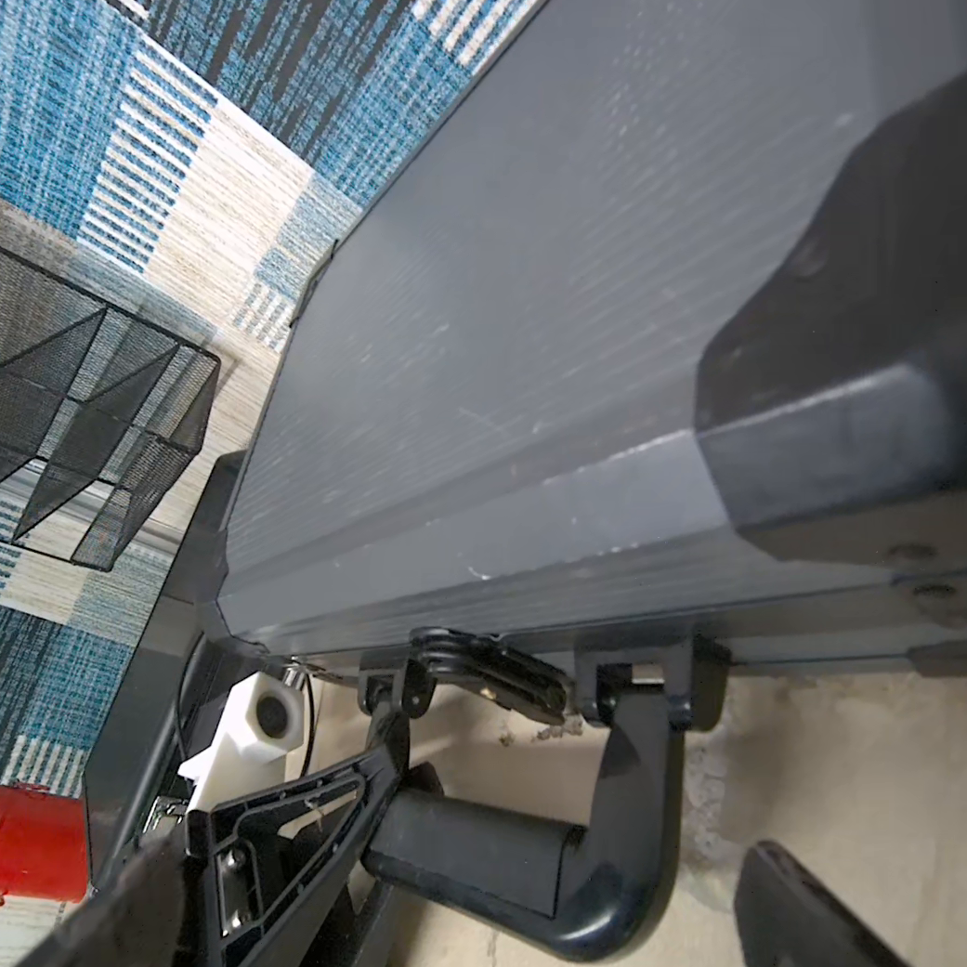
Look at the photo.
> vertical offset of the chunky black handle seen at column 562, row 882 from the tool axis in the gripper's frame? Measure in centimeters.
Move the gripper 4.3 cm down.
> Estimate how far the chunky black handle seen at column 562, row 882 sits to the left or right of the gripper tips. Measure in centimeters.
Maybe 2.2 cm to the right.
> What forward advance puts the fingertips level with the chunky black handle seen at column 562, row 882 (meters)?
Approx. 0.030 m.
